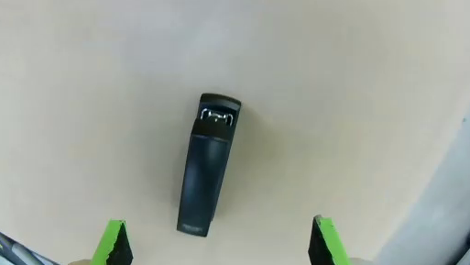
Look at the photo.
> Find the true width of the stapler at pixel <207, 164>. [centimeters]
Approximately 2.9 cm
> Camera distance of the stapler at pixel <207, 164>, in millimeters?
Approximately 226 mm
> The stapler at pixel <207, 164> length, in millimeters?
Approximately 119 mm
